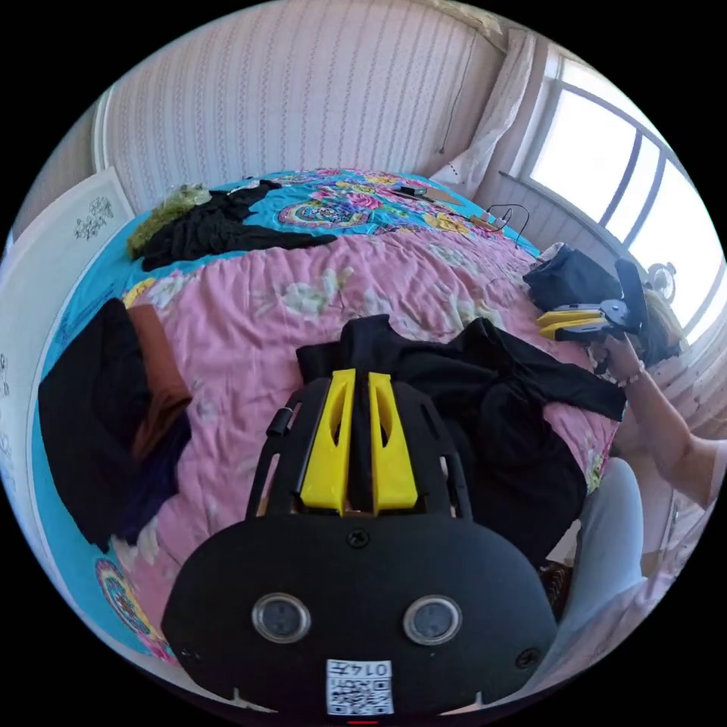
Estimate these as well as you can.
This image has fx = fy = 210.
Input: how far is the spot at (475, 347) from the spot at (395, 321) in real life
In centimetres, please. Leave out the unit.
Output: 18.4
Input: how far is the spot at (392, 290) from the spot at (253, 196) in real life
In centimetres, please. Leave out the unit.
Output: 90.3
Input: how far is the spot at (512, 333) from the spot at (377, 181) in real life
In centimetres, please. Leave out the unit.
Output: 135.3
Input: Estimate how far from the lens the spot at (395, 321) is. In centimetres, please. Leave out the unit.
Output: 44.2
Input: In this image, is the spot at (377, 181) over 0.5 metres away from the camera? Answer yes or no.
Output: yes
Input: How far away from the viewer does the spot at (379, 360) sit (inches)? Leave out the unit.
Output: 13.2
